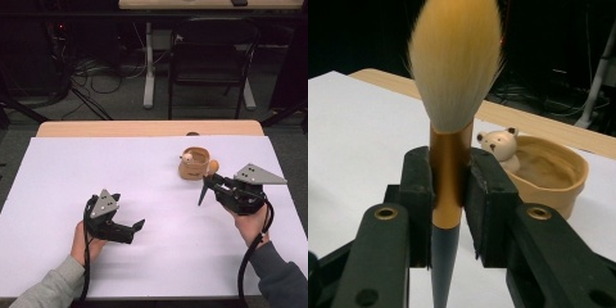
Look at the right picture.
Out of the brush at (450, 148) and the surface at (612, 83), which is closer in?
brush at (450, 148)
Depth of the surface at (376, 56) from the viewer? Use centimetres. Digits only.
150.0
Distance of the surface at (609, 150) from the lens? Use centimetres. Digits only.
42.1
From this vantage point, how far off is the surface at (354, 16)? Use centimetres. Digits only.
131.9
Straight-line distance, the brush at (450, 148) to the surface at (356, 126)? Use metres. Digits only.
0.375
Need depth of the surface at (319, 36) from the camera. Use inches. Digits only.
47.5
